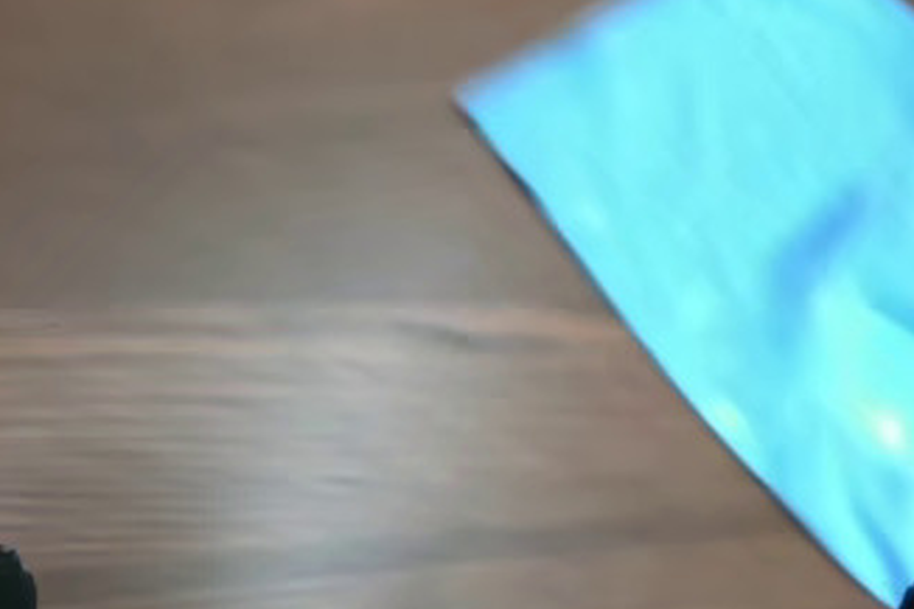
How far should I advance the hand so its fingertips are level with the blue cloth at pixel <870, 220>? Approximately 268 millimeters.
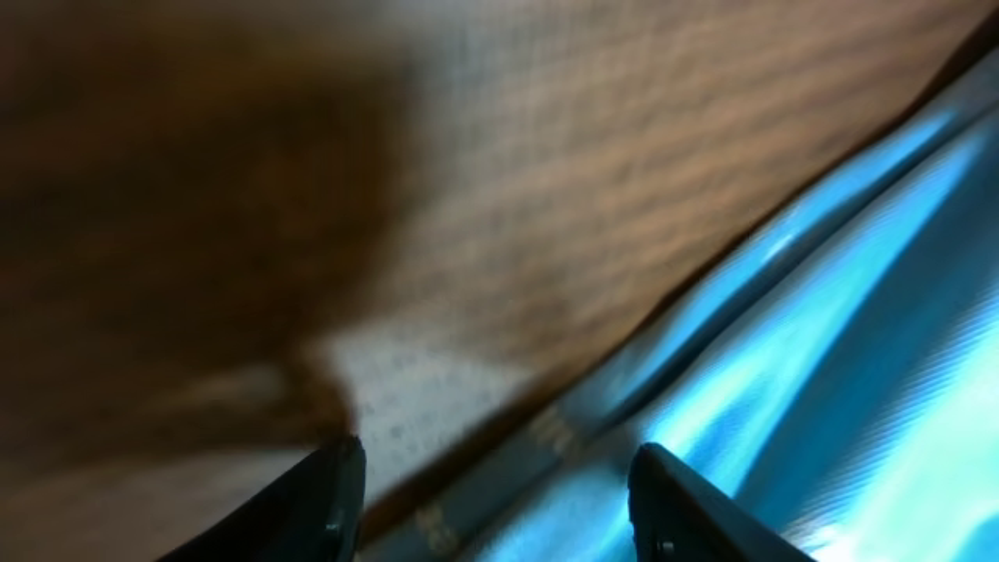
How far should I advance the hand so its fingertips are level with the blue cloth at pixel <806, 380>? Approximately 27 millimeters.
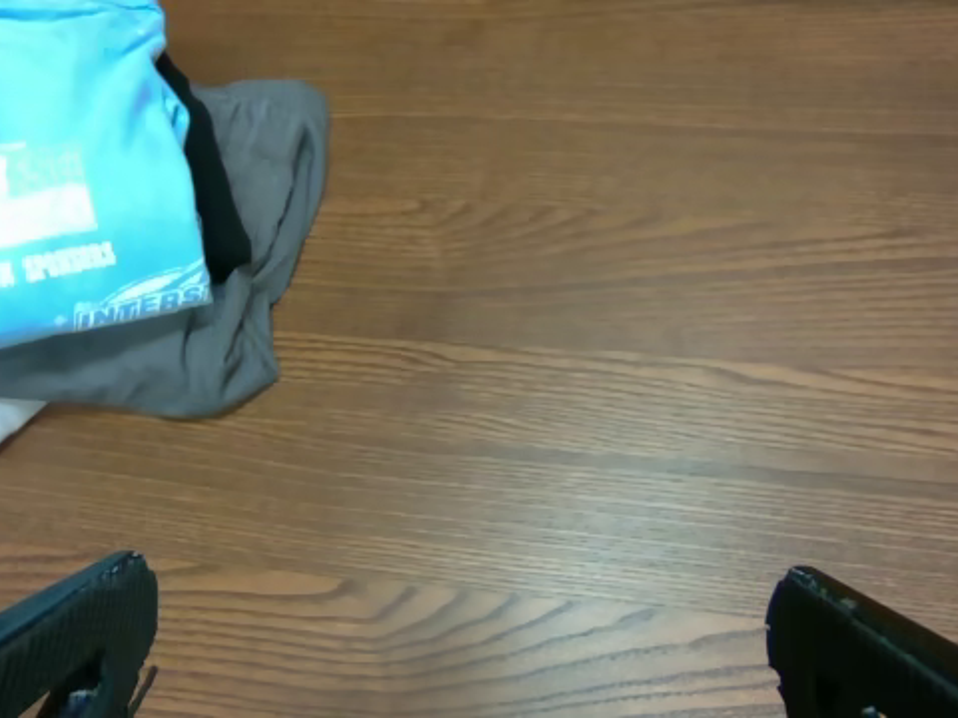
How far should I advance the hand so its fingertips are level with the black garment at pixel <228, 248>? Approximately 333 millimeters.
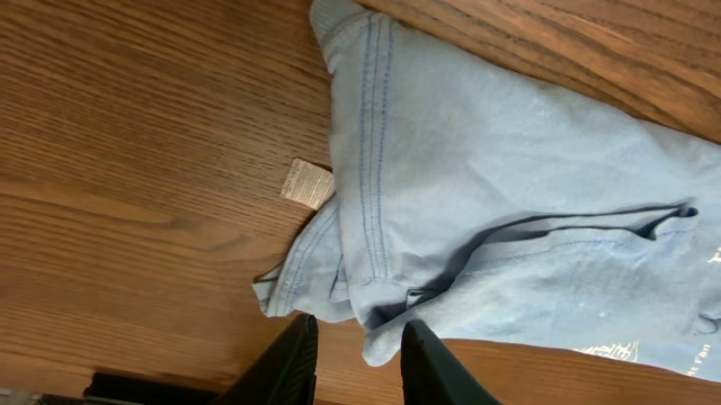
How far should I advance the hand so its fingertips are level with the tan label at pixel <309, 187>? Approximately 111 millimeters.
